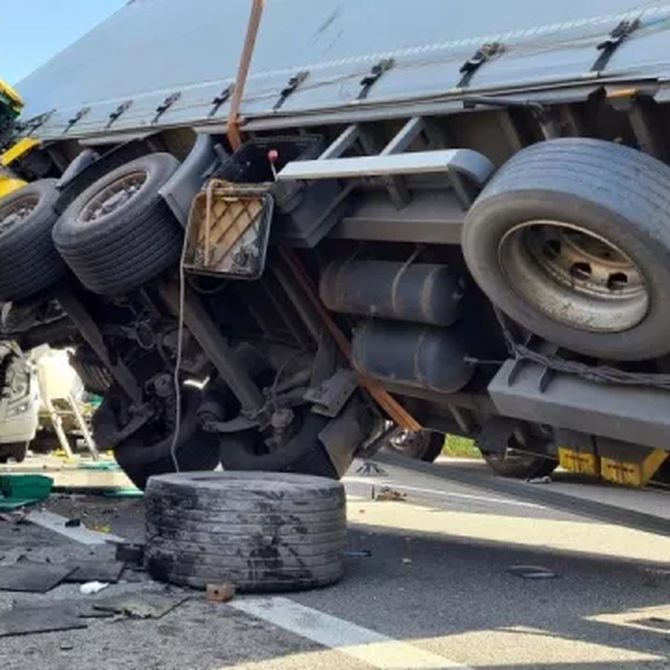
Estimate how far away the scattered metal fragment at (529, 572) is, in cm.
475.4
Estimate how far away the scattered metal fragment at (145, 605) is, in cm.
360.9
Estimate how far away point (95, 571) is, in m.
4.176
